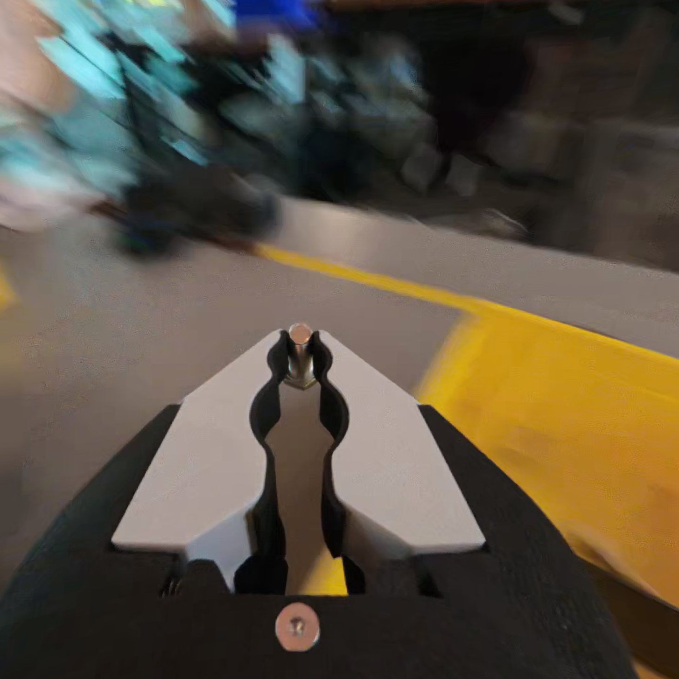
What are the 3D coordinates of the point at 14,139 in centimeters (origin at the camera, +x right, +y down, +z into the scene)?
(-115.0, -69.9, 126.1)

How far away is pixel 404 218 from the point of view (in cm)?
210.4

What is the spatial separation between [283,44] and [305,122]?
1.552 feet

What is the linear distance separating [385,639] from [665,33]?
4.095 m

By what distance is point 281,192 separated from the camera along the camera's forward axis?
226.2cm

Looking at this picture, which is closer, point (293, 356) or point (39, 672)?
point (39, 672)

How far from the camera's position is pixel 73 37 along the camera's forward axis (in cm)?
196.2

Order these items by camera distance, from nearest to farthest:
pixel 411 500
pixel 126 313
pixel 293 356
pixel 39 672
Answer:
pixel 39 672
pixel 411 500
pixel 293 356
pixel 126 313

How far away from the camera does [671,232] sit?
6.614ft

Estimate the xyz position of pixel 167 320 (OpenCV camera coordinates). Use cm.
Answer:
(-20.2, -2.0, 41.9)

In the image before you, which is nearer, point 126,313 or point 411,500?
point 411,500

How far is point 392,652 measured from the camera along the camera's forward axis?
4.6 cm

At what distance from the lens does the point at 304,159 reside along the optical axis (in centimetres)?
213.1

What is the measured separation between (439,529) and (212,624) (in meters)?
0.040

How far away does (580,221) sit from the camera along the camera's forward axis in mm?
2087

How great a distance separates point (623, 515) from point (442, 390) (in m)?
0.174

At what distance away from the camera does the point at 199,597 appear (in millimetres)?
51

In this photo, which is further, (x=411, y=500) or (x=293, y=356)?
(x=293, y=356)

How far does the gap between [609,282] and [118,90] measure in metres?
2.331

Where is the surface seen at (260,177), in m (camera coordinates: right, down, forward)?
(-0.521, -1.005, 2.402)

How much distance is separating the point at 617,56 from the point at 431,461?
4046 millimetres

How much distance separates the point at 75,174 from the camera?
0.726m

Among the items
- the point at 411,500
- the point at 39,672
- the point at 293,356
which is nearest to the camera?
the point at 39,672
